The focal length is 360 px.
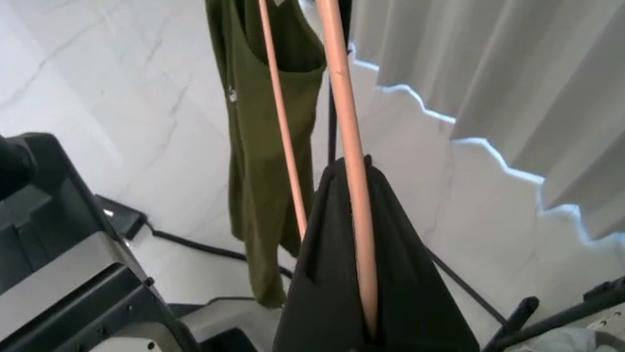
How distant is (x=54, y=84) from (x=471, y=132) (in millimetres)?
1822

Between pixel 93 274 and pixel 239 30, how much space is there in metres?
0.313

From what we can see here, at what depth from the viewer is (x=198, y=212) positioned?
50.04 inches

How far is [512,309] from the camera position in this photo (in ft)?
3.511

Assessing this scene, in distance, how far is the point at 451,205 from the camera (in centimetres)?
127.9

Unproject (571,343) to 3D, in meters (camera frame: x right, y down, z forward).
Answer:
(0.435, 0.282, 0.579)

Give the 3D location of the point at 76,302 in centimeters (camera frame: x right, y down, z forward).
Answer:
(-25.8, 13.8, 39.1)

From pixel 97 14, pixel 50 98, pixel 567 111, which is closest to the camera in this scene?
pixel 567 111

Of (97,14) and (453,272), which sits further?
(97,14)

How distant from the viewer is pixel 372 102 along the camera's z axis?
5.135 ft

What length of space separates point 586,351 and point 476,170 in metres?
0.881

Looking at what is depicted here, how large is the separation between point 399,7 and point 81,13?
1678 millimetres

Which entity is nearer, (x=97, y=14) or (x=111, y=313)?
(x=111, y=313)

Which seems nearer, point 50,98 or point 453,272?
point 453,272

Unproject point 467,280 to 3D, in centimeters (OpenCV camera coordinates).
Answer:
(49.9, 33.4, 112.6)

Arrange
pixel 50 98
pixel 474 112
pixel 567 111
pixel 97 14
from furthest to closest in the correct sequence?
pixel 97 14, pixel 50 98, pixel 474 112, pixel 567 111

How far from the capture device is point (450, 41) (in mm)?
1266

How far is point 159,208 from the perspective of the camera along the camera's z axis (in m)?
1.280

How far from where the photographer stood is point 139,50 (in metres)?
1.753

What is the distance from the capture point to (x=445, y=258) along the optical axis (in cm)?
117.1

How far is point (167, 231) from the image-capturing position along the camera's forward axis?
123.2 cm

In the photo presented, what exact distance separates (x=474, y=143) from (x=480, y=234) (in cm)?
40.0

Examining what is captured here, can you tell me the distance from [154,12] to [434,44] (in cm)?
146.0
